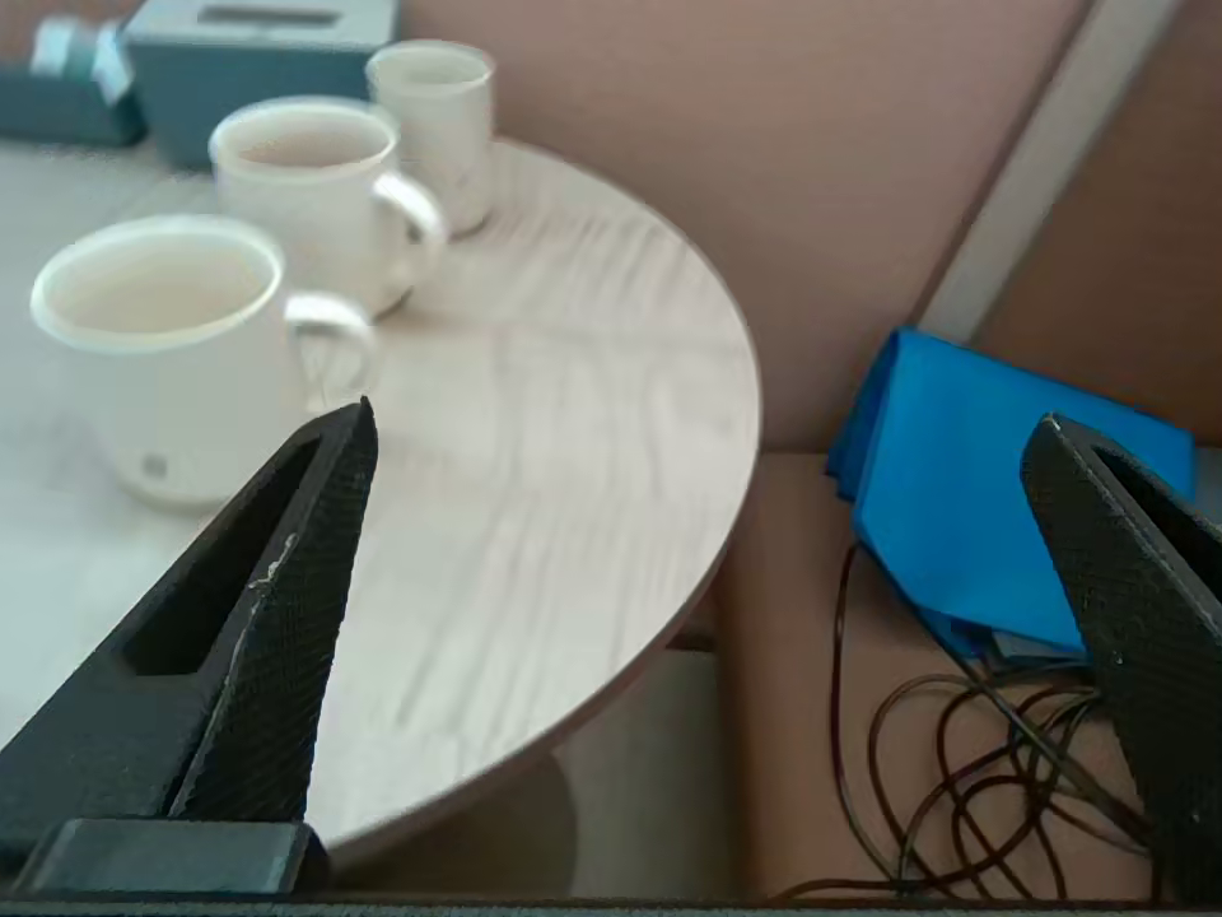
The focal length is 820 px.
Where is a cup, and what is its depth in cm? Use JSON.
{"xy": [169, 352], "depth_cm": 30.1}
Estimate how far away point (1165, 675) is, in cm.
8.6
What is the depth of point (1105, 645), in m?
0.097
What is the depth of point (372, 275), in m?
0.437
